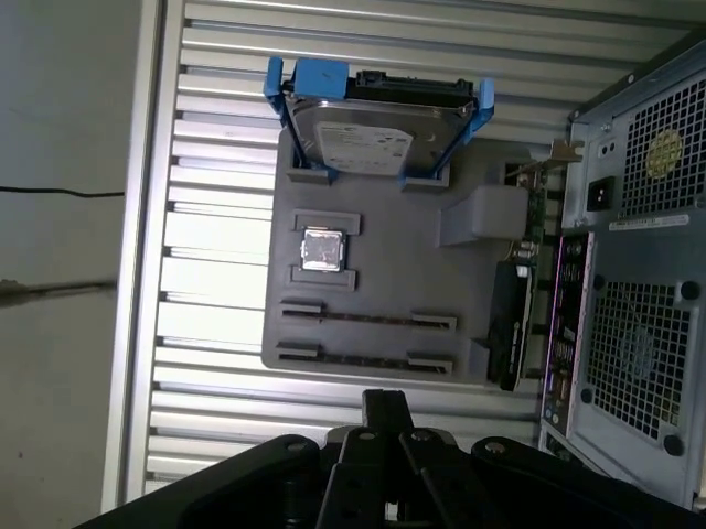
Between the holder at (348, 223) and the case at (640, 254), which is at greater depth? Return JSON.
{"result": "holder"}
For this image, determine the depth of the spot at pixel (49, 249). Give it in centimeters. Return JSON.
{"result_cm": 119.2}
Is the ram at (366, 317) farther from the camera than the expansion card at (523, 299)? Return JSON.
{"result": true}
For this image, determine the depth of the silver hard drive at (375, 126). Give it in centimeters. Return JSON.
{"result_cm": 24.9}
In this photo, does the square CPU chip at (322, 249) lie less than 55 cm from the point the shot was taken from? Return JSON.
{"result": true}
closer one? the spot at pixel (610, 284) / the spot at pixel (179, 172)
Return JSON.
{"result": "spot at pixel (610, 284)"}
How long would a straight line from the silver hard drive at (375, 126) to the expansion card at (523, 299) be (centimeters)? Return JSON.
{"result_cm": 15.4}
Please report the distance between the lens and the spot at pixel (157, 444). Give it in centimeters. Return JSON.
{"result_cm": 38.0}
